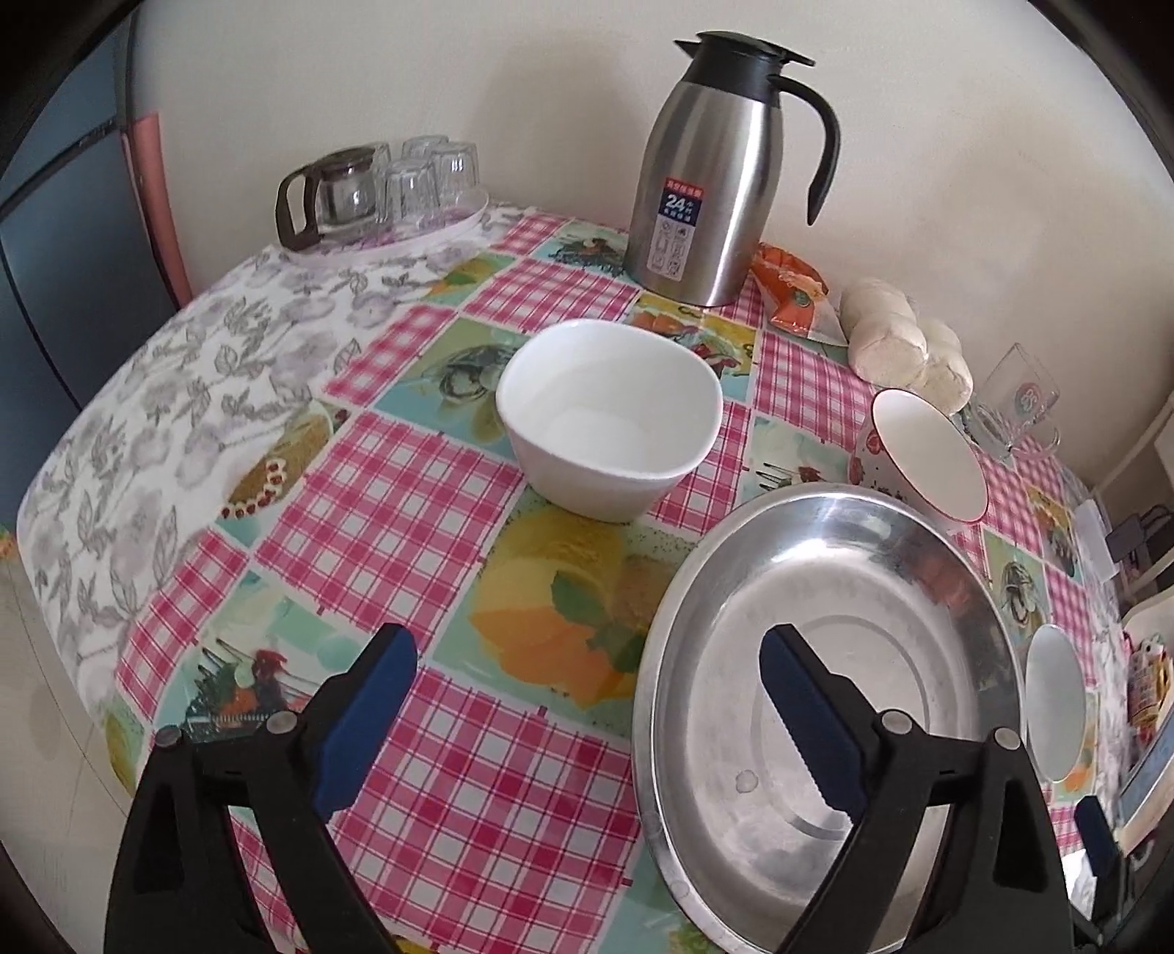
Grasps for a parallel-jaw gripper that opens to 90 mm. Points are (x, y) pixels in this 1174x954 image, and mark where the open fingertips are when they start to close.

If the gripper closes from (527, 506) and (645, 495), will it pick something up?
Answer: No

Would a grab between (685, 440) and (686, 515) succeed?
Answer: No

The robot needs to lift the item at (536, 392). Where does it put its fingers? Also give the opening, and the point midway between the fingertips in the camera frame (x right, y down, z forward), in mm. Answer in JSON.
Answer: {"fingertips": [[641, 459], [729, 490]], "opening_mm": 50, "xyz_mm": [52, -16, 231]}

